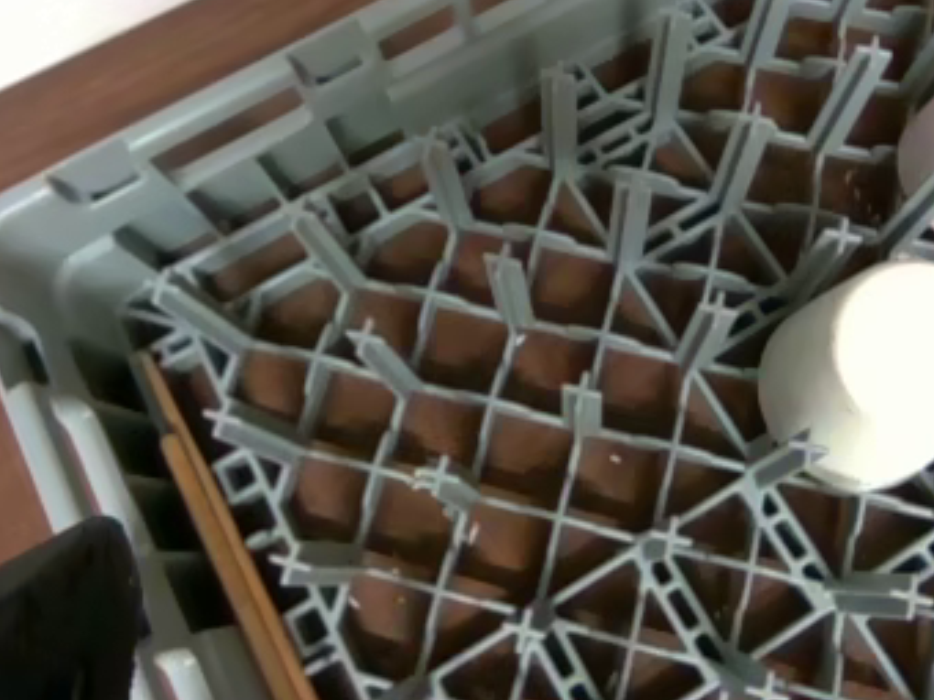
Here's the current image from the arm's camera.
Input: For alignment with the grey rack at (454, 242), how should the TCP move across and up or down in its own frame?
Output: 1.9in to the left, then 3.3in down.
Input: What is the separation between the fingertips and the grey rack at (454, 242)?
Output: Approximately 12.1in.
